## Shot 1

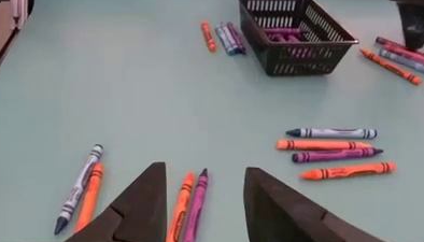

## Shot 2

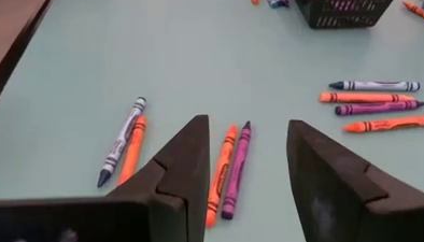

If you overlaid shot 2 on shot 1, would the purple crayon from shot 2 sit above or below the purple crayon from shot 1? above
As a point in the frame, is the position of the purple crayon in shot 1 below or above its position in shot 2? below
